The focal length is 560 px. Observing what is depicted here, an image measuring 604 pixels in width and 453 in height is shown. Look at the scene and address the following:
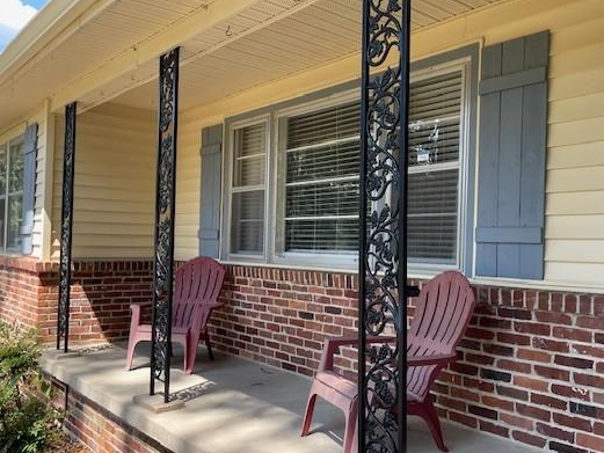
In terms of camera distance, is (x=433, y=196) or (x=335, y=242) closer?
(x=433, y=196)

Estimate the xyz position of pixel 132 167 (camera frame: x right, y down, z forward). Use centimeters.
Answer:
(-185, -65, 617)

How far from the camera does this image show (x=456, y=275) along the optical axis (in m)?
3.03

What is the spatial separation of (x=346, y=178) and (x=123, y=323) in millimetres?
3121

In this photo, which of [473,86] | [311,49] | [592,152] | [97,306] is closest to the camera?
[592,152]

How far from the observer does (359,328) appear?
2199 mm

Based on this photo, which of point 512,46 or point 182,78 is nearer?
point 512,46

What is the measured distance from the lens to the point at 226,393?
375 cm

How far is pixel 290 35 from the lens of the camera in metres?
3.80

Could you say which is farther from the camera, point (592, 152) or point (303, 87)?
point (303, 87)

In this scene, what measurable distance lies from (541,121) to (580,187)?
1.33ft

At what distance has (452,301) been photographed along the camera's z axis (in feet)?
9.77

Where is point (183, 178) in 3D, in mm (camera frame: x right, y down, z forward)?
(-1265, -509, 6029)

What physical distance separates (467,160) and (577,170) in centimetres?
66

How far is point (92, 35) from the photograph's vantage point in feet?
12.7

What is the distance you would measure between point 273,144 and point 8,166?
4.19 metres

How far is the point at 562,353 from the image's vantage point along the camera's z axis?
107 inches

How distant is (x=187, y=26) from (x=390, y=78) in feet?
5.93

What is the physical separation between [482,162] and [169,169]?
1.94m

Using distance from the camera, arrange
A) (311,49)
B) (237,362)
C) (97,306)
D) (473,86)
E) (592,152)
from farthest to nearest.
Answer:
1. (97,306)
2. (237,362)
3. (311,49)
4. (473,86)
5. (592,152)

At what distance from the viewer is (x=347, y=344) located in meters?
2.99

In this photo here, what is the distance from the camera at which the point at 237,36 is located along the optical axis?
342 centimetres

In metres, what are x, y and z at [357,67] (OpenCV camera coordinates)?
(0.40, -1.15, 4.05)
